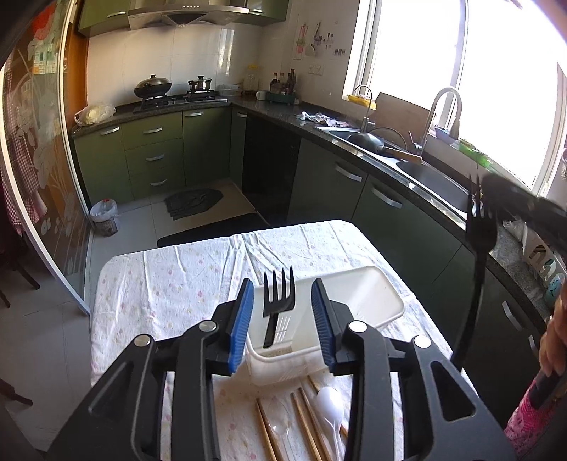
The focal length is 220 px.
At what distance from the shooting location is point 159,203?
1640 millimetres

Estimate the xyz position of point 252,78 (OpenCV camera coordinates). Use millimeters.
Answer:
(-294, -1542, 1772)

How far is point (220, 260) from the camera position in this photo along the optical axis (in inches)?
15.33

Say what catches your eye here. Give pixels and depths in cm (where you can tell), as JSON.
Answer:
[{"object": "bin", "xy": [372, 301], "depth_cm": 20.3}, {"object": "fork", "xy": [278, 301]}, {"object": "cloth-covered worktop", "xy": [170, 284], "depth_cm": 33.1}]

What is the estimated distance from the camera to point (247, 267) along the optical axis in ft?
1.262

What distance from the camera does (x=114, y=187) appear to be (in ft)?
4.268

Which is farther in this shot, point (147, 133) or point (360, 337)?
point (147, 133)

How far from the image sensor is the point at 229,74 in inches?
66.91

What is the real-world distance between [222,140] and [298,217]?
98.4cm

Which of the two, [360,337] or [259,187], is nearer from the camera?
[360,337]

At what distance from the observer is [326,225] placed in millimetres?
513

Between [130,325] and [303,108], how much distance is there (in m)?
1.663

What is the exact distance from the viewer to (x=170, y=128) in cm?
130.9

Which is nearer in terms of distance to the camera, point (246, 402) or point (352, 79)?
point (246, 402)

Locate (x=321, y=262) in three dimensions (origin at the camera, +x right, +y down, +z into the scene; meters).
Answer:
(0.079, 0.059, 0.418)

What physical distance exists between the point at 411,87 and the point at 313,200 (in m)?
0.978

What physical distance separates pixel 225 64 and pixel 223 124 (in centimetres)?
79.1

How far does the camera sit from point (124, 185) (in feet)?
4.427
